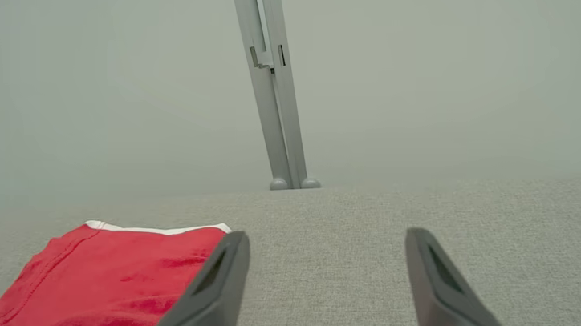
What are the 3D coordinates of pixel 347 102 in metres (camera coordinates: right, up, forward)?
(0.105, 0.109, 0.734)

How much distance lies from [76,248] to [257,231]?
0.547 ft

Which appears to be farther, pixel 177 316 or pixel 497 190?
pixel 497 190

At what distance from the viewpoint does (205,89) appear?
0.79 m

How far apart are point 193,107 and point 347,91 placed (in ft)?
0.99

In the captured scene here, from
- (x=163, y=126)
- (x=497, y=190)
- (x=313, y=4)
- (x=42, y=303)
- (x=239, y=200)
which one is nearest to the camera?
(x=42, y=303)

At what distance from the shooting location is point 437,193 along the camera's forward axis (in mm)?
442

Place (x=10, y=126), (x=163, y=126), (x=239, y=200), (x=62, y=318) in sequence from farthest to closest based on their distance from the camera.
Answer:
(x=10, y=126)
(x=163, y=126)
(x=239, y=200)
(x=62, y=318)

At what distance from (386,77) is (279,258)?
44.6 cm

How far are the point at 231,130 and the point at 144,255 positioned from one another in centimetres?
50.9

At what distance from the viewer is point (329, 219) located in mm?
422

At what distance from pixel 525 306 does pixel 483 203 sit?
155mm

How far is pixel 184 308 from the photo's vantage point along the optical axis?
0.08 meters

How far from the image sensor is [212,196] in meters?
0.52

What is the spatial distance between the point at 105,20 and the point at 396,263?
0.70 metres

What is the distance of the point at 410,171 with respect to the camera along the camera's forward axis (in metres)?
0.76

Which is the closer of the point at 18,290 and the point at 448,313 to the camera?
the point at 448,313

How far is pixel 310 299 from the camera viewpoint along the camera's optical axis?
310 mm

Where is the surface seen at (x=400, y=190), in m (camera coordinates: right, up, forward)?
(0.131, -0.032, 0.462)

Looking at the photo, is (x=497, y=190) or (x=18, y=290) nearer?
(x=18, y=290)

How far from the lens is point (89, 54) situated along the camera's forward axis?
2.633 feet

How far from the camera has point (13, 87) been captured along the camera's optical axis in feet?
2.84

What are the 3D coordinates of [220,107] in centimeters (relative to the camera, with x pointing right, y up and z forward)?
(-13.3, 10.5, 79.6)
